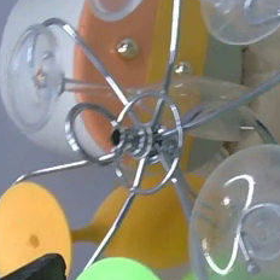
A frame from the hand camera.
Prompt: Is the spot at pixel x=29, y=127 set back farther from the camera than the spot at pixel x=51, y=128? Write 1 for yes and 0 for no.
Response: 0

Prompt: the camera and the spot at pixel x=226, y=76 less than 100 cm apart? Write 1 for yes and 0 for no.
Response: 1

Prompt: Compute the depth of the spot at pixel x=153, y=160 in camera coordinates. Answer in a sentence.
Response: The depth of the spot at pixel x=153, y=160 is 26.1 cm.

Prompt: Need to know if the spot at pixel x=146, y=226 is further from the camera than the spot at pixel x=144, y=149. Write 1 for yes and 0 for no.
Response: 1

